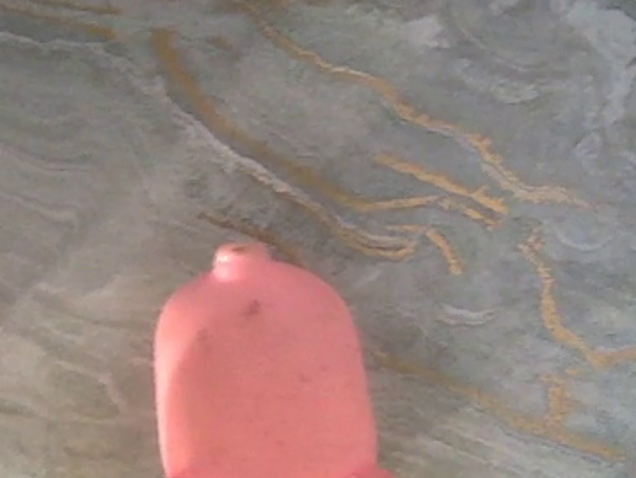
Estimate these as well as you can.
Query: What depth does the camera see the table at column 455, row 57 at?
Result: roughly 4.4 inches
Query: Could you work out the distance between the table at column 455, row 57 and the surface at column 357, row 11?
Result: roughly 0.7 inches
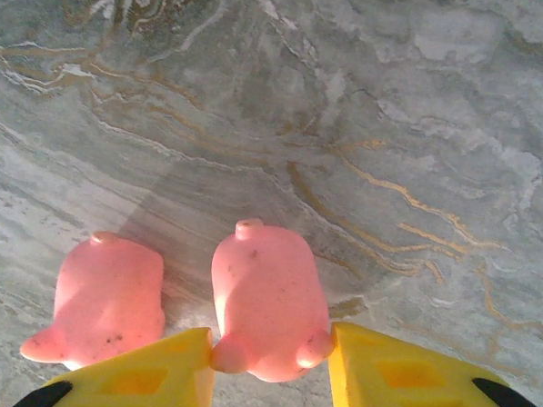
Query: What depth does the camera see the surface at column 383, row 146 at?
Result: roughly 4.3 inches
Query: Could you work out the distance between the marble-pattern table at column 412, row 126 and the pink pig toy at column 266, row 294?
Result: roughly 2.7 inches
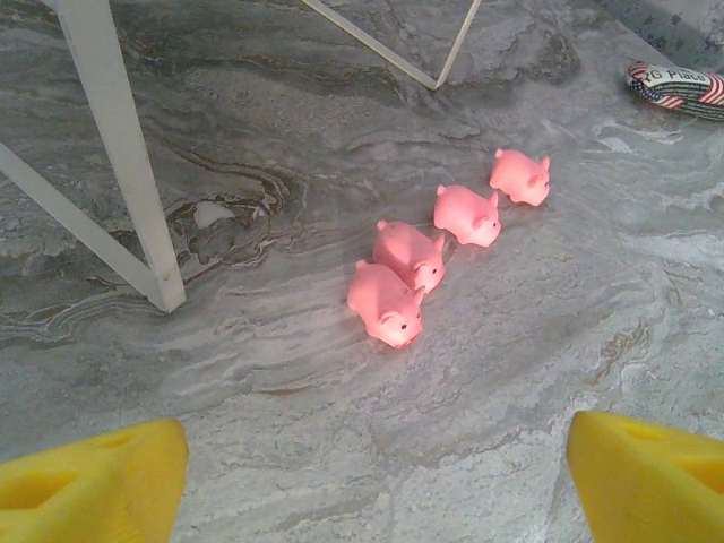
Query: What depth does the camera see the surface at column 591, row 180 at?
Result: roughly 14.5 inches
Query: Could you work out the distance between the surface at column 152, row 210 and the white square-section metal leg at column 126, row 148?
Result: roughly 1.2 inches
